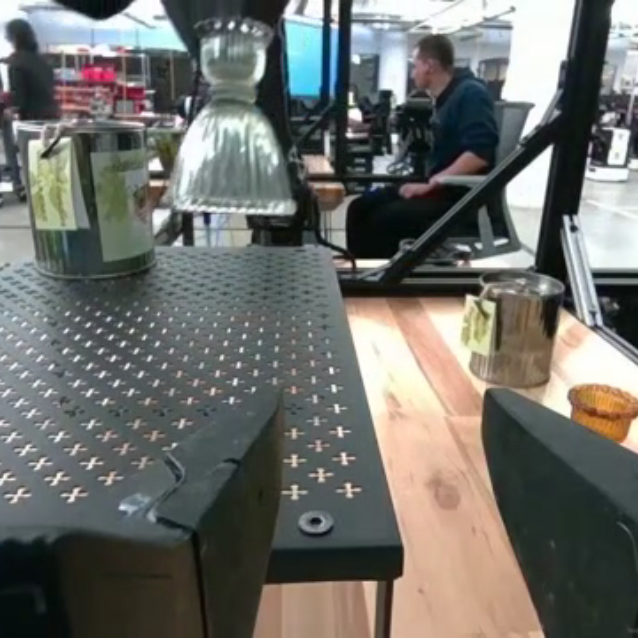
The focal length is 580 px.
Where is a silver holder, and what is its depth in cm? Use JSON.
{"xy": [91, 192], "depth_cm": 34.8}
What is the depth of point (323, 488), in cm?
16.7
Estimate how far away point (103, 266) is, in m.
0.359
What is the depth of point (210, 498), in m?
0.065
